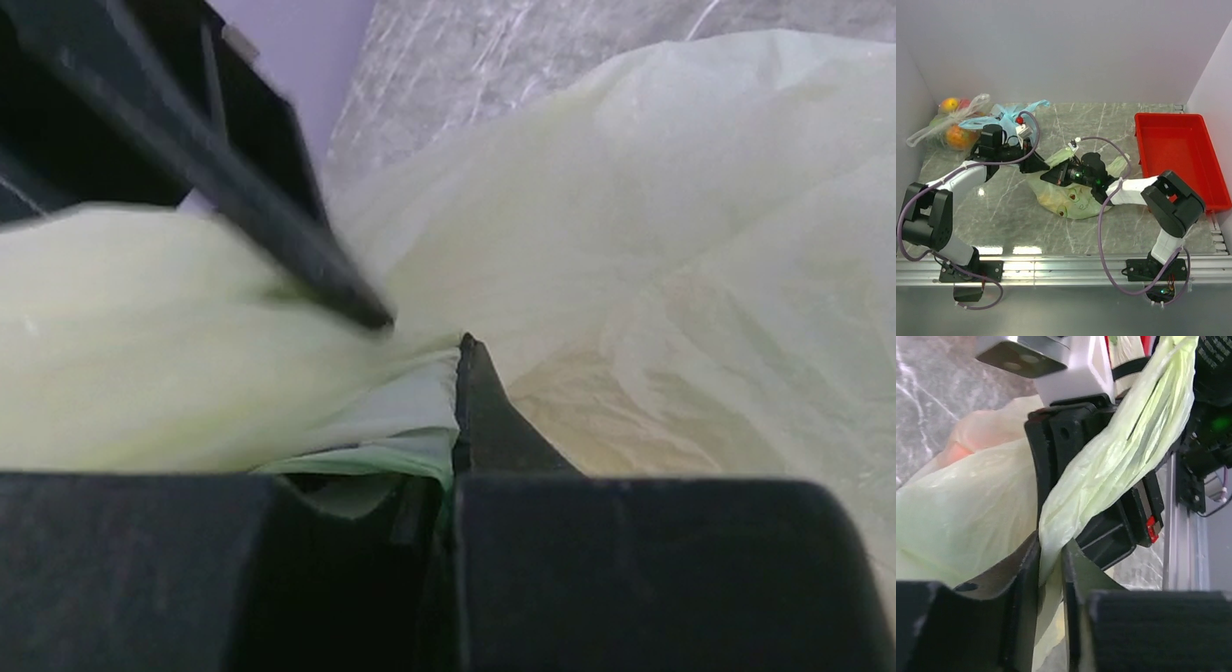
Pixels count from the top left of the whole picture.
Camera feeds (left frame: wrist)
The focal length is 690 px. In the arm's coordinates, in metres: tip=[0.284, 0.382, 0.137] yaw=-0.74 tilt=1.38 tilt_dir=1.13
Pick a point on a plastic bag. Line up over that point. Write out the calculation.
Plastic bag: pixel (733, 259)
Where the gripper would land: (756, 400)
Error right in the image ≈ -0.004 m
Error up in the image ≈ 0.046 m
Image right, in the arm's axes = (cos(yaw), sin(yaw)) = (cos(-0.74), sin(-0.74)) = (0.738, -0.674)
Image up, in the arm's axes = (-sin(yaw), cos(yaw)) = (0.674, 0.738)
Move = error right × image right + error up × image up = -0.004 × (0.738, -0.674) + 0.046 × (0.674, 0.738) = (0.028, 0.037) m
Goal = tip + move = (0.284, 0.382) + (0.028, 0.037) = (0.312, 0.419) m
Distance to move = √(0.028² + 0.037²) = 0.046 m
Lined up before the move (within 0.02 m)? 0.046 ≥ 0.02, so no
